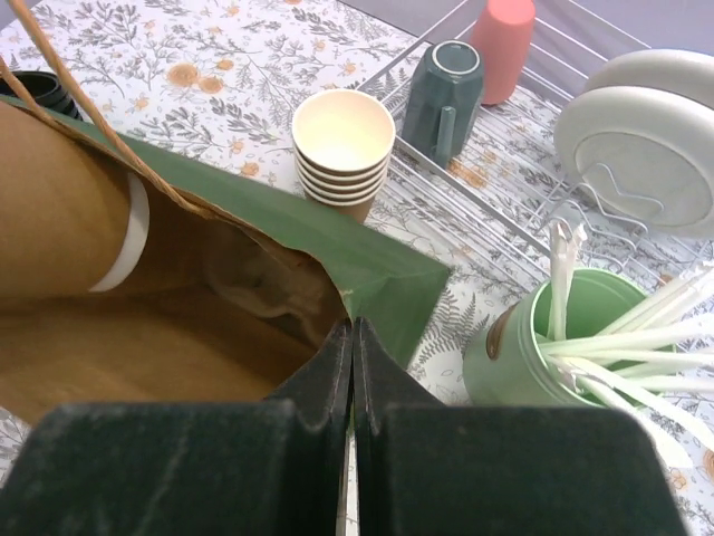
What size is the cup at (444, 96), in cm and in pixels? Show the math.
Physical size ≈ 11.8 cm
Endpoints: (427, 155), (461, 42)
Apparent size = √((461 - 427)² + (155 - 42)²) = 118 px
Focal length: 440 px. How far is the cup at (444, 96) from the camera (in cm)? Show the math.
Distance from the camera = focal length · physical size / apparent size = 440 · 11.8 / 118 = 44.0 cm
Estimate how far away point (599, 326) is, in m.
0.363
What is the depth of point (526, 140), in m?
0.570
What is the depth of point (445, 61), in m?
0.431
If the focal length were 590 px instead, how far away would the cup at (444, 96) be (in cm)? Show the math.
Distance from the camera = focal length · physical size / apparent size = 590 · 11.8 / 118 = 59.0 cm
